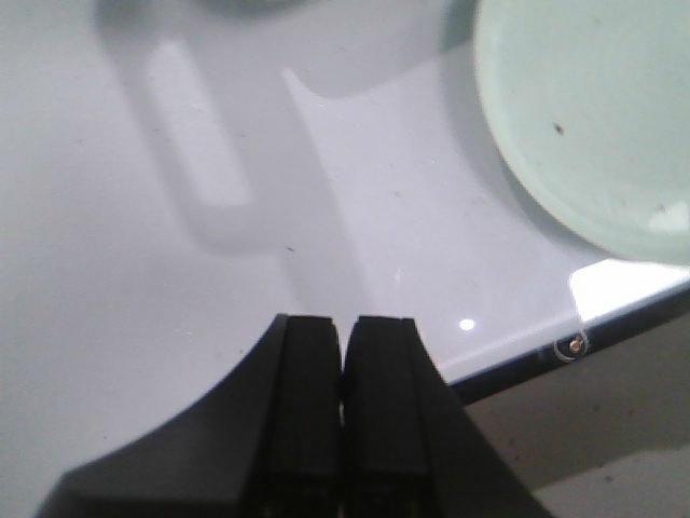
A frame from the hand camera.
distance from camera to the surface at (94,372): 0.286 m
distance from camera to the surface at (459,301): 0.271 m
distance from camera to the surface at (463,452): 0.075 m
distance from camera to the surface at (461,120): 0.272 m
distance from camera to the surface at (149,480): 0.064 m
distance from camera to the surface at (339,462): 0.074 m
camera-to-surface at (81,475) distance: 0.065 m
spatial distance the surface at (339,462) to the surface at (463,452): 0.017 m
